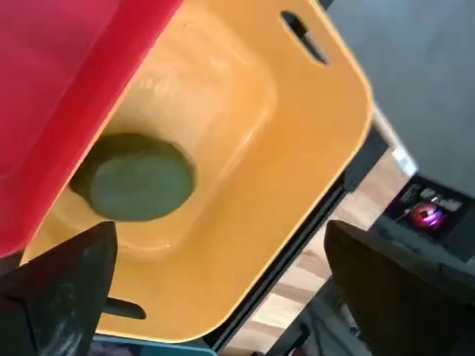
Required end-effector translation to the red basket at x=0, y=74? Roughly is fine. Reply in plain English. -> Measured from the fingertips in the gripper frame, the red basket lies 114 millimeters to the left, 49 millimeters up and 88 millimeters forward.
